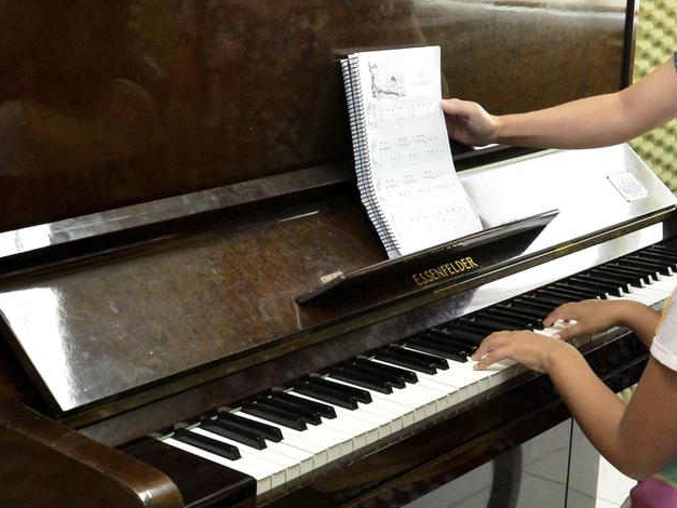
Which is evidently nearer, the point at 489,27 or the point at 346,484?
the point at 346,484

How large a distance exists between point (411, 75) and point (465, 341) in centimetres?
50

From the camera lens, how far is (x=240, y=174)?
89.0 inches

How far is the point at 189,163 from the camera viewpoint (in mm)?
2164

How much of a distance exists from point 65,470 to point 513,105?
141 centimetres

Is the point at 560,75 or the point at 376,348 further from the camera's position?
the point at 560,75

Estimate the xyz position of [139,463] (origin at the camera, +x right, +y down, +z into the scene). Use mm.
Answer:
(-239, 251, 1686)

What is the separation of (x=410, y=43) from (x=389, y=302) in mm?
513

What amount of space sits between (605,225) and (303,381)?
986 mm

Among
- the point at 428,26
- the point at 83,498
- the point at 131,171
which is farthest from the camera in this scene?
the point at 428,26

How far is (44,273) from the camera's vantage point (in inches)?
76.7

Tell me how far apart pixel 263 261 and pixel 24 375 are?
468mm

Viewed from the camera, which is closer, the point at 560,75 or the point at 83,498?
the point at 83,498

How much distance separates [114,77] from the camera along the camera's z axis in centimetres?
202

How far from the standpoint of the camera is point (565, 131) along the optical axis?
271 centimetres

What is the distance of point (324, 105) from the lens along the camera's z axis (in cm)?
237

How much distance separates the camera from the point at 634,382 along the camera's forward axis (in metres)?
2.49

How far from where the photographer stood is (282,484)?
71.9 inches

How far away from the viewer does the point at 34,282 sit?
1928 mm

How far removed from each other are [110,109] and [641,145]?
2.66 metres

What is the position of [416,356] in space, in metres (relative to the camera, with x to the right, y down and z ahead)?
(0.12, 0.16, 2.24)

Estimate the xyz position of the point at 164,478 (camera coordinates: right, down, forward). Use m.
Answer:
(-0.21, 0.27, 1.67)

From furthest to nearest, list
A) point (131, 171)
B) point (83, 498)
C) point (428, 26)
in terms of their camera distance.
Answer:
point (428, 26), point (131, 171), point (83, 498)
